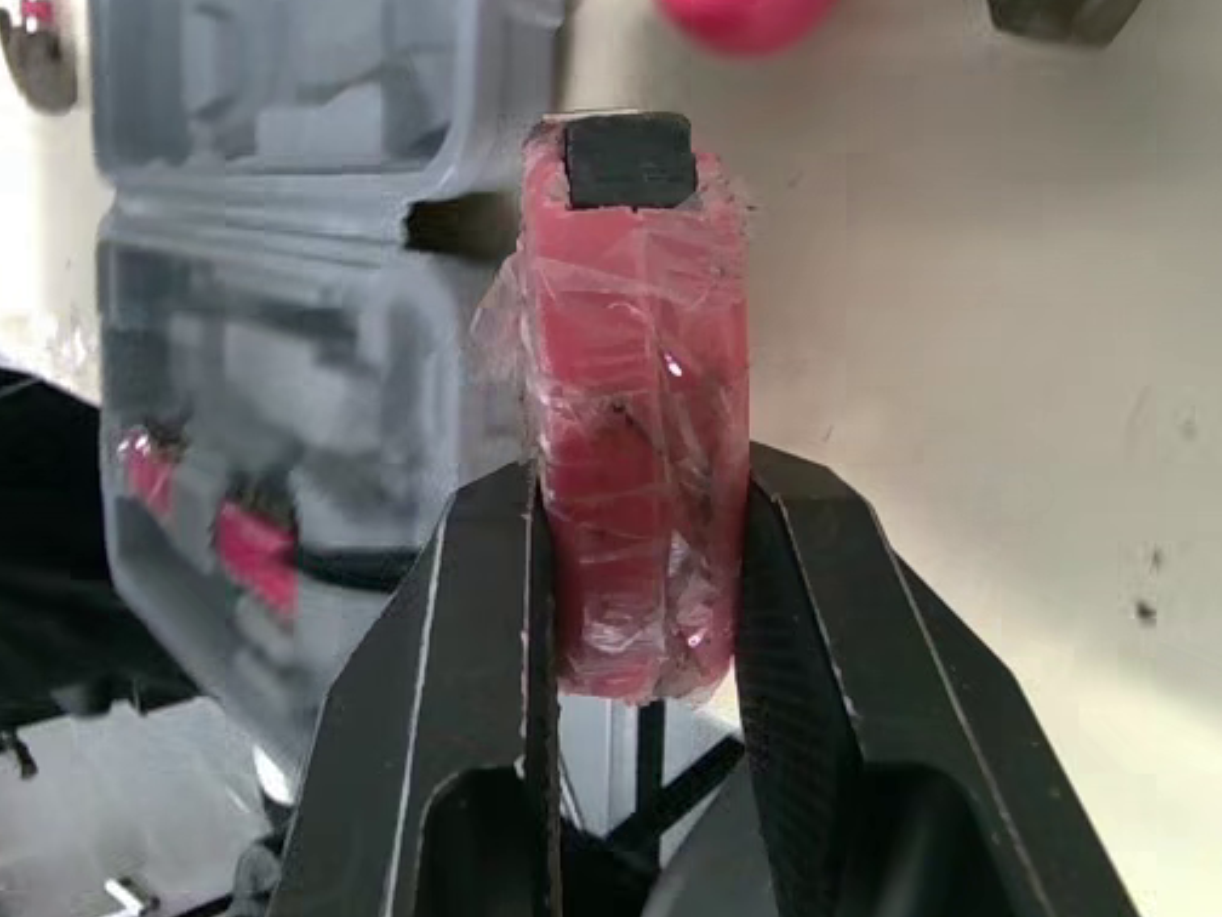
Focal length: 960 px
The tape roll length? 2.1 in
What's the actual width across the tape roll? 0.7 in
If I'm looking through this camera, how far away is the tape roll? 3.0 in
